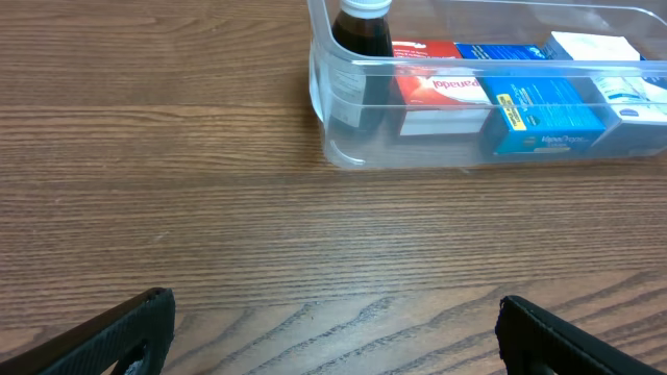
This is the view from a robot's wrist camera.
gripper-frame offset to the container seen at 344,135? I need it in centimetres.

0.7 cm to the right, 0.7 cm up, 13.8 cm forward.

gripper-frame offset to the dark bottle seen at 363,29? I need it in centimetres.

1.7 cm to the right, 6.9 cm up, 14.9 cm forward.

